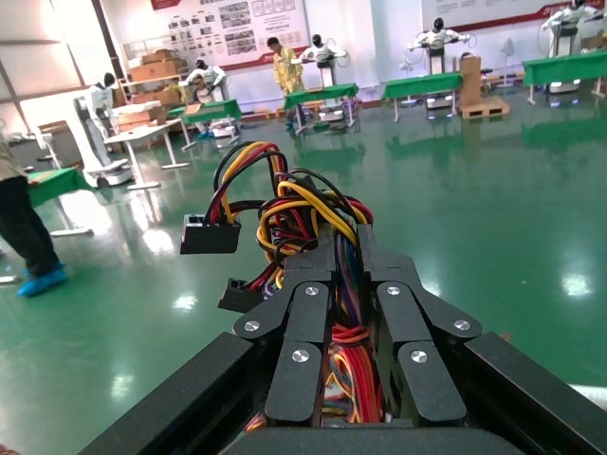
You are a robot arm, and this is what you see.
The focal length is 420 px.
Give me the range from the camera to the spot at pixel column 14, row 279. I'd estimate 368.9 cm.
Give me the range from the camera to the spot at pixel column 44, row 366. I'd estimate 248.6 cm.
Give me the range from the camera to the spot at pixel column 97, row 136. I'd estimate 672.6 cm.
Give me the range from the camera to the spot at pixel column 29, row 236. I'd estimate 332.5 cm.
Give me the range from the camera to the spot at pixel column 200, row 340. I'd estimate 246.0 cm.
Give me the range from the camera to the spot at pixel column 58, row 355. I'd estimate 256.8 cm.
